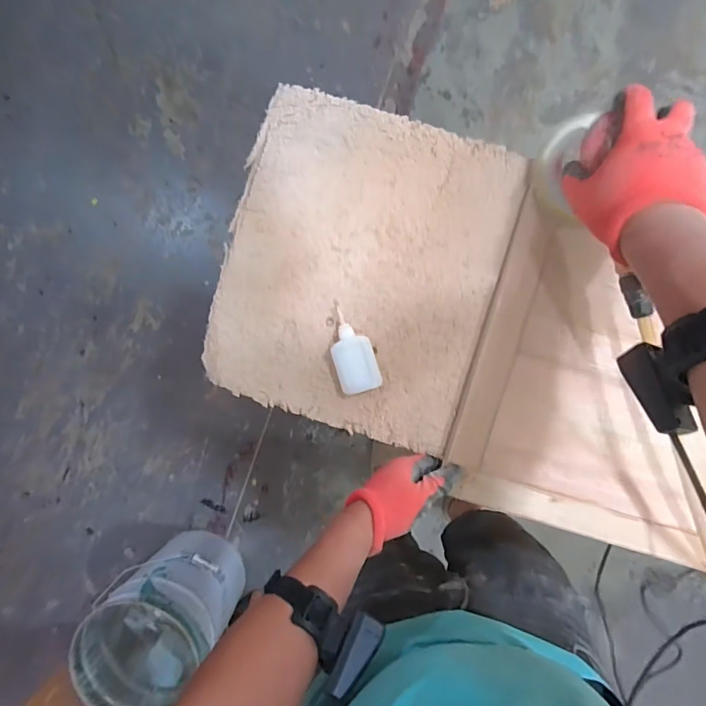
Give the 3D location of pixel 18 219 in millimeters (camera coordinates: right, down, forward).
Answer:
(-970, -386, 1315)

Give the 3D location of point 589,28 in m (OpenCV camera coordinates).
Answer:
(0.612, -0.840, 1.173)

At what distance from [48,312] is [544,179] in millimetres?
1427

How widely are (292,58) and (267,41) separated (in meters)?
0.079

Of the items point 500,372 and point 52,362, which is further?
point 52,362

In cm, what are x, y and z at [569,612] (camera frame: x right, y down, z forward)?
(27.1, 32.5, 56.8)

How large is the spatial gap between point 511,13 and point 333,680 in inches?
58.39

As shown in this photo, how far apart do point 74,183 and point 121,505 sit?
3.133 feet

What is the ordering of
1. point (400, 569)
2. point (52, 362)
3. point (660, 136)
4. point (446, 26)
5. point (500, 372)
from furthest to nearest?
point (52, 362) > point (446, 26) > point (400, 569) > point (500, 372) > point (660, 136)

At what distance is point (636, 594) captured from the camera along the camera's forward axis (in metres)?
1.268

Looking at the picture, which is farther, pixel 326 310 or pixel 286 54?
pixel 286 54

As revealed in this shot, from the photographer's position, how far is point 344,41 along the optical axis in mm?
1216

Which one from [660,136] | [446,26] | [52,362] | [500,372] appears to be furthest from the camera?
[52,362]

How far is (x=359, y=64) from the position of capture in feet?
3.992

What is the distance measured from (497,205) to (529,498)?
1.098ft

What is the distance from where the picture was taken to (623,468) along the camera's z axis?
51.3 centimetres

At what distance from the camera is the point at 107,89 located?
4.198 feet

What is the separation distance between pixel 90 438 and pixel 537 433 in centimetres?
133.3

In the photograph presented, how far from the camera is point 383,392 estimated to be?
53.0 cm

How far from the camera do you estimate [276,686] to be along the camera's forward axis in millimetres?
354

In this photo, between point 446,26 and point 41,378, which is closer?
point 446,26

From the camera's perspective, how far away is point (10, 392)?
1382mm

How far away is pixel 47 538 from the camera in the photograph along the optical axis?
1.438 m
